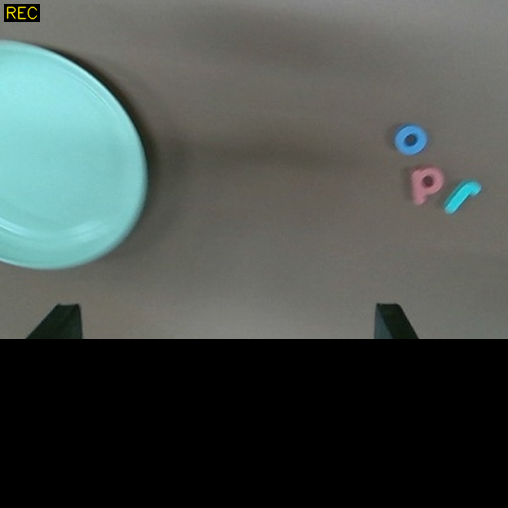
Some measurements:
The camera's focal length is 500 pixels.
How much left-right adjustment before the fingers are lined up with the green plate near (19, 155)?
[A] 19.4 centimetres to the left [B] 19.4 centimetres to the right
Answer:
[A]
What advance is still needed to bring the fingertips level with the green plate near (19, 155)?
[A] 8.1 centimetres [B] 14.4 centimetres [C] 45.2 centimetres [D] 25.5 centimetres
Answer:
[D]
